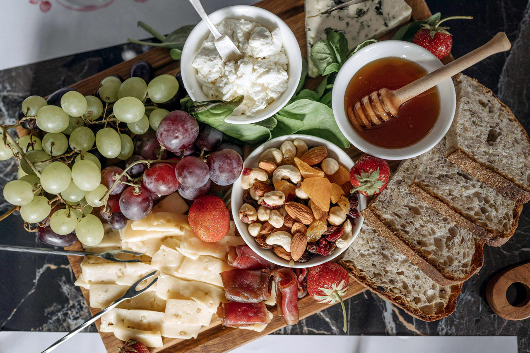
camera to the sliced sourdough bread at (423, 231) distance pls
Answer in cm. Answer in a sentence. The camera sees the sliced sourdough bread at (423, 231) at a depth of 36.6 centimeters.
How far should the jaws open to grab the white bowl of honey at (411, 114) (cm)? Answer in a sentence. To fit around the white bowl of honey at (411, 114), the fingers should spread 10.0 centimeters.
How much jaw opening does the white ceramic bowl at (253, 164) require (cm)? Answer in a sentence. To grasp the white ceramic bowl at (253, 164), the gripper must open about 11.3 centimeters.
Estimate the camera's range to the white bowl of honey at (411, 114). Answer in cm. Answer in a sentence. The distance from the camera to the white bowl of honey at (411, 114) is 34.0 centimeters.
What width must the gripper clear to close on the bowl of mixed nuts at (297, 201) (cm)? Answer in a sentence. Width-wise, the bowl of mixed nuts at (297, 201) comes in at 11.0 centimeters.
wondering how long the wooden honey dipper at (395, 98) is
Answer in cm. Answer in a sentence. In real life, the wooden honey dipper at (395, 98) is about 13.8 centimeters long.
